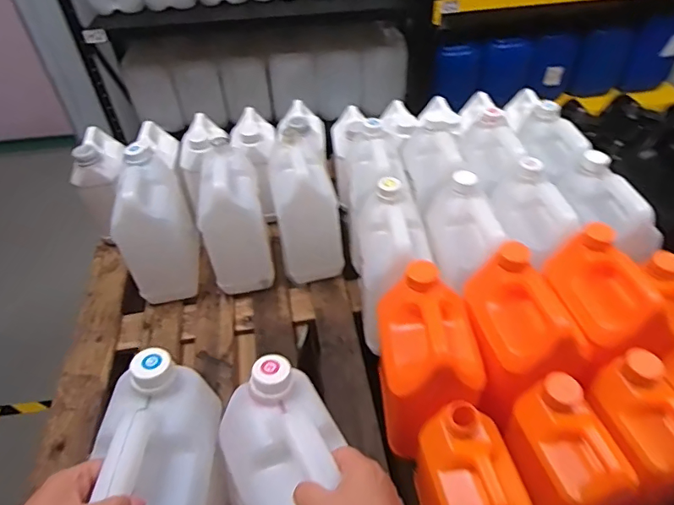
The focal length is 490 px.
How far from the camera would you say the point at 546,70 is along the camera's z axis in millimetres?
2568

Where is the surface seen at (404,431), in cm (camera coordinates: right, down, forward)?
(10.8, 28.6, 77.8)

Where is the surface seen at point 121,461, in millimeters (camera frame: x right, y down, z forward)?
(-182, 176, 412)

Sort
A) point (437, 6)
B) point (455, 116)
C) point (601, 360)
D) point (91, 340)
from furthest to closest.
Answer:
point (437, 6)
point (455, 116)
point (91, 340)
point (601, 360)

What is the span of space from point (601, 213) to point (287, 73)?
1980mm

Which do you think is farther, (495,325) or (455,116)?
(455,116)

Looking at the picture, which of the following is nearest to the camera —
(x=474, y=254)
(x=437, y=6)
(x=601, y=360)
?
(x=601, y=360)

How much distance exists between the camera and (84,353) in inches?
40.03

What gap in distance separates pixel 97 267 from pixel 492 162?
960 millimetres

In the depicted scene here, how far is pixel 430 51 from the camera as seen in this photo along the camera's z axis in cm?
241.6

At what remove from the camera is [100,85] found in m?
2.271

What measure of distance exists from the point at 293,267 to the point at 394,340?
0.414m

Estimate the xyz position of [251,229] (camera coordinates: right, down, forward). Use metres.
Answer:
(-0.172, -0.047, 0.988)

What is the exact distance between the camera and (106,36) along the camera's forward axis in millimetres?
2152

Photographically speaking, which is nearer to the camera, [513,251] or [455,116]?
[513,251]

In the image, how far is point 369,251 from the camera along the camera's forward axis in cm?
87.2

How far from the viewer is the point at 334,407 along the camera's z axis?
902mm

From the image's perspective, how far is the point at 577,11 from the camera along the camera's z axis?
237.1cm

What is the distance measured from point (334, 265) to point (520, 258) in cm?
45.4

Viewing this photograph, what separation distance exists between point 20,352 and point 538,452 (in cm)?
201.1

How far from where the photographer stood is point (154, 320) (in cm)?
105.7

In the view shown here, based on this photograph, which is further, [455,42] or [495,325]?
[455,42]

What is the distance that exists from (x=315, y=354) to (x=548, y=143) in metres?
0.666
